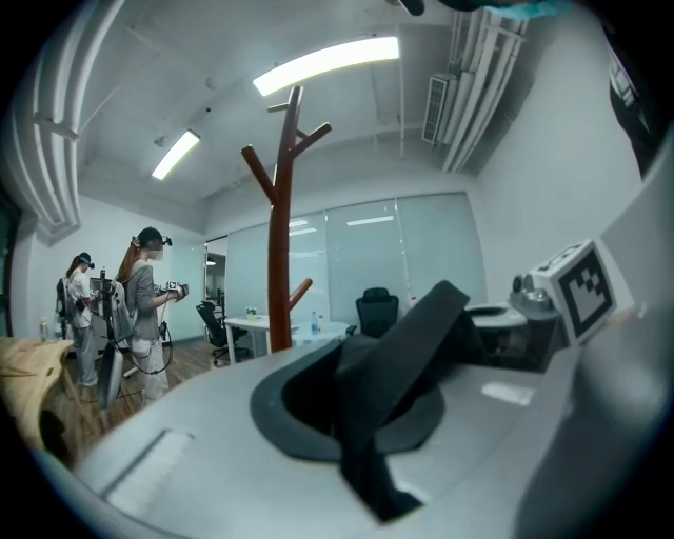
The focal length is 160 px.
At which pixel can you see the brown coat rack, and how far away, in metres? -> (279, 242), 0.23 meters
